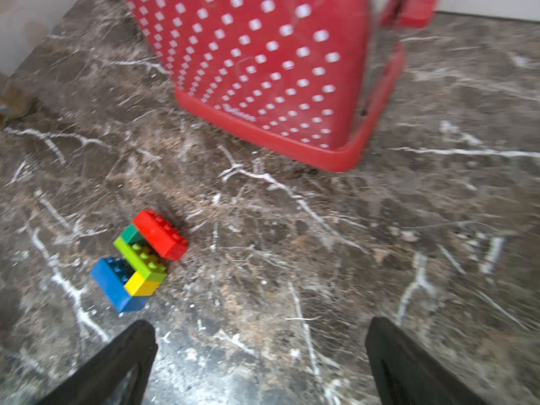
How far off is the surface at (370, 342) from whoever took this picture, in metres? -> It's 0.097 metres away.
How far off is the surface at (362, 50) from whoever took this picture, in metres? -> It's 0.150 metres away.
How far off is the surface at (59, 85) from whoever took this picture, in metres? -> It's 0.427 metres away.
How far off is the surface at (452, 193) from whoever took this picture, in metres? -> It's 0.250 metres away.
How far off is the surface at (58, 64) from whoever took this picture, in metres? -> It's 0.451 metres away.
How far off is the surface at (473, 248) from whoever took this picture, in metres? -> It's 0.231 metres away.
